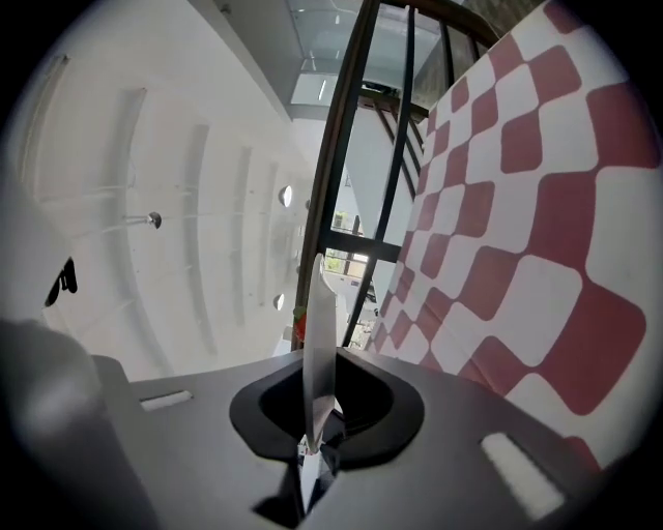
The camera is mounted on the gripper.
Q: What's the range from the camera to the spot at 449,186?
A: about 23.5cm
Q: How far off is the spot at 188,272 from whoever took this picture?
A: about 238.2cm
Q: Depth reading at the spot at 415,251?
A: about 33.1cm
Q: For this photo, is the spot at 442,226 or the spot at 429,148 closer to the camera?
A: the spot at 442,226
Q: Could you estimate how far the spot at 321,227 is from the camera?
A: about 48.0cm
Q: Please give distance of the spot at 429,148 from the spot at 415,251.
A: about 27.8cm
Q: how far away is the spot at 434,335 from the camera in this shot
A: about 21.2cm
